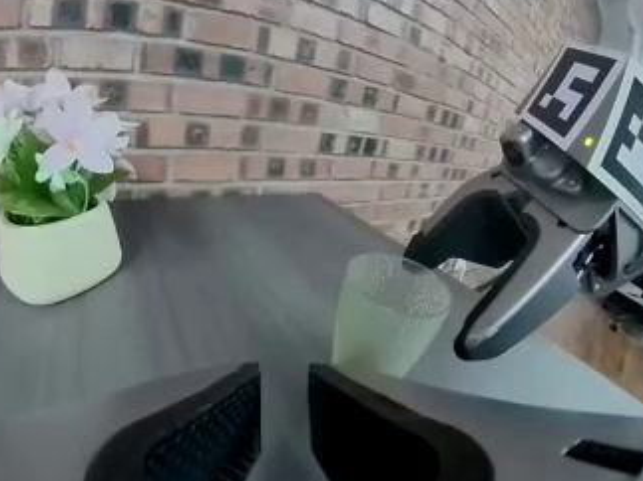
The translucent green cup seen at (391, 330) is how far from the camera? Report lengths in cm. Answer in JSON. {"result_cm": 18}
